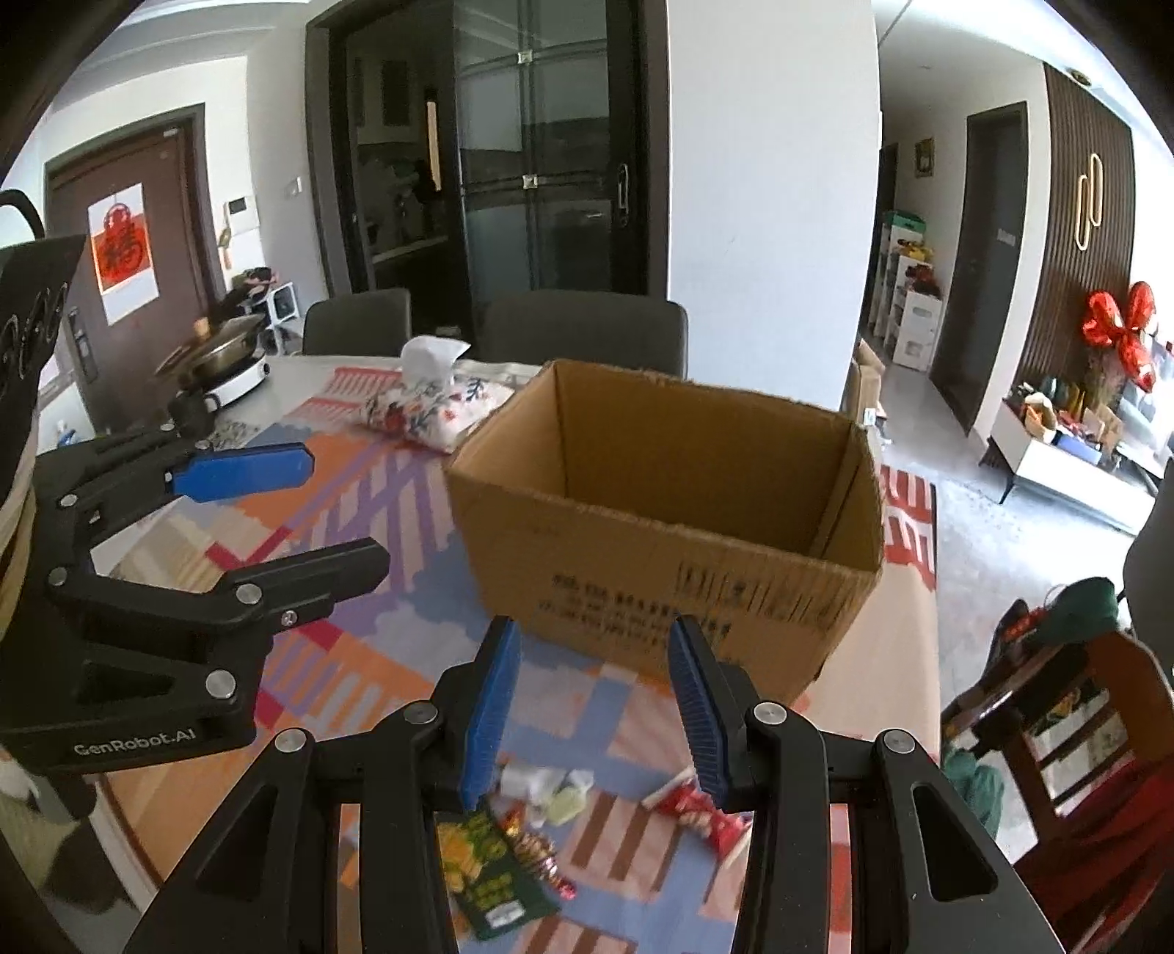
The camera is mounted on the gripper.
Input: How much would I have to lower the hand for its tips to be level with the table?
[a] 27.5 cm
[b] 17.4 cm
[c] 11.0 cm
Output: [b]
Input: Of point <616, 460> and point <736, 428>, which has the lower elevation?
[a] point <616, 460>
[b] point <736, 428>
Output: [a]
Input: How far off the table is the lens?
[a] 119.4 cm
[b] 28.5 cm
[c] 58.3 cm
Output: [b]
